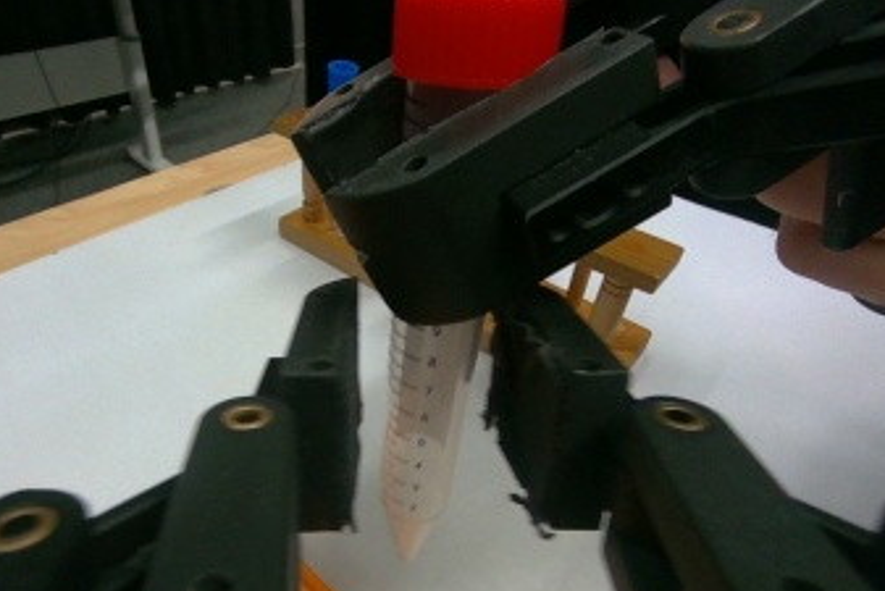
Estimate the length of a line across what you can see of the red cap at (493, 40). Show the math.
Real size ≈ 1.8 cm
Endpoints: (395, 40), (560, 40)
Size in pixels = 560 − 395 = 165 px
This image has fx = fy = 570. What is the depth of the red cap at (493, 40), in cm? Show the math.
Depth = focal length × real size / size in pixels = 570 × 1.8 / 165 = 6.2 cm
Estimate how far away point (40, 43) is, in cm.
171.6
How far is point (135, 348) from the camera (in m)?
0.313
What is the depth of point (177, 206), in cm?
43.4
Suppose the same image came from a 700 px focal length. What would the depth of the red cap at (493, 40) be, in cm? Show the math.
Depth = focal length × real size / size in pixels = 700 × 1.8 / 165 = 7.6 cm
